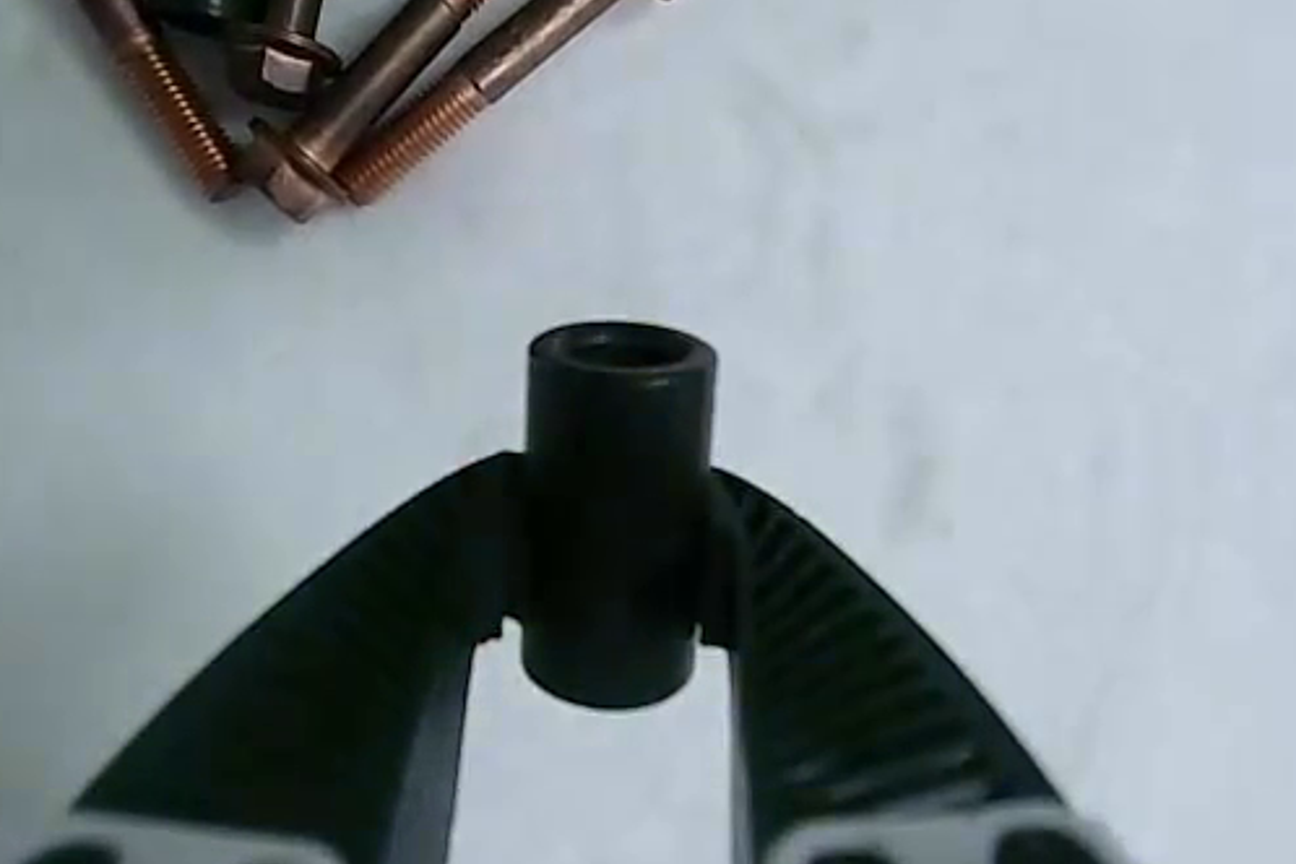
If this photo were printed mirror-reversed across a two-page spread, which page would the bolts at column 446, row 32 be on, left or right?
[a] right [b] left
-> [a]
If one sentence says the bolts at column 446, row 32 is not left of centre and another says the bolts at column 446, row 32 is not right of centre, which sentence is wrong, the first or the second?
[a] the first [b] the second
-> [a]
